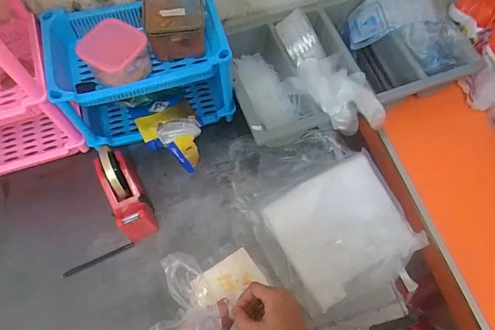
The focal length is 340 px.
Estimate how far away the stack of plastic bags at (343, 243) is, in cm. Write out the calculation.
Edges: (302, 305), (425, 238)
True size ≈ 26.4 cm
Size in the image = √((425 - 302)² + (305 - 238)²) = 140 px
Depth = focal length × true size / size in the image = 340 × 26.4 / 140 = 64.1 cm
